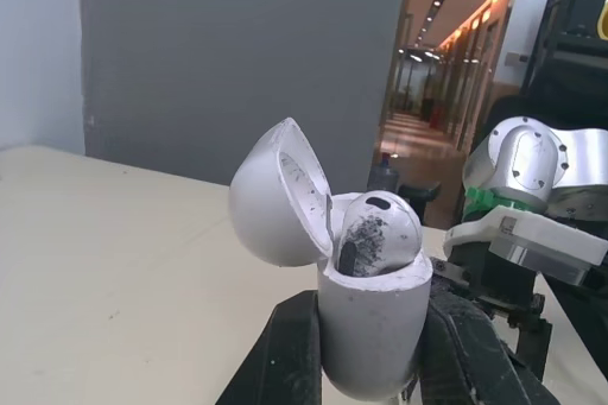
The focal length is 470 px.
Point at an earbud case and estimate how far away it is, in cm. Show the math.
Position in the image: (285, 213)
Endpoints: (236, 173), (414, 355)
Apparent size = sqrt((414 - 236)^2 + (355 - 173)^2) = 255 px
Actual size ≈ 4.3 cm
Distance = focal length * actual size / apparent size = 470 * 4.3 / 255 = 7.9 cm
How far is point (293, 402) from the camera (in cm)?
6.4
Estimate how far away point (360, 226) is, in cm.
7.8
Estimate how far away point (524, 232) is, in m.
0.232
